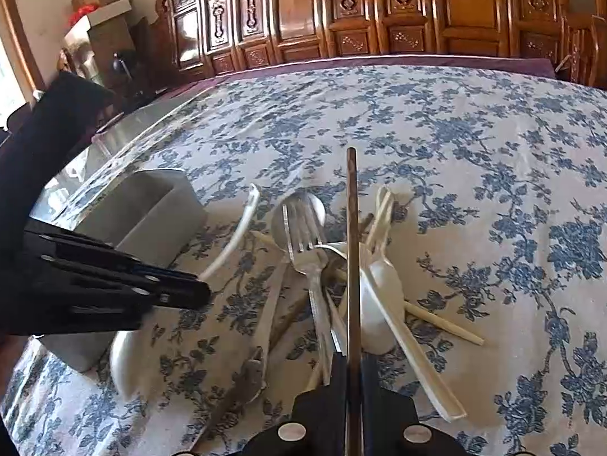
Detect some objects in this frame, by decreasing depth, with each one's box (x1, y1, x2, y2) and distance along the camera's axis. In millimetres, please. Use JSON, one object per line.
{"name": "white plastic spoon", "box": [198, 184, 261, 282], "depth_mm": 331}
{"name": "metal fork", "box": [282, 194, 334, 383], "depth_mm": 263}
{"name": "gray utensil box", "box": [40, 170, 206, 372], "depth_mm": 253}
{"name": "metal spoon", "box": [193, 256, 289, 450], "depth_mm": 198}
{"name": "white ladle", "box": [360, 186, 404, 355], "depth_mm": 196}

